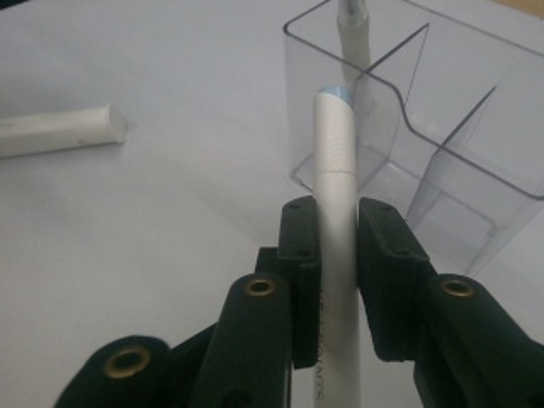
<question>Roughly how much farther back than the spot at pixel (373, 169) is the spot at pixel (36, 135), in centimeters?</question>
<answer>Around 7.7 centimeters</answer>
<question>Give me the depth of the spot at pixel (111, 208). In centimeters, please.</question>
<answer>Around 23.7 centimeters</answer>
<question>Please compute the straight-line distance between the spot at pixel (400, 116) and the spot at pixel (373, 169). In centimeters, please.</question>
<answer>Around 3.8 centimeters</answer>
<question>the depth at the spot at pixel (43, 51), in centimeters?</question>
<answer>Around 33.7 centimeters</answer>
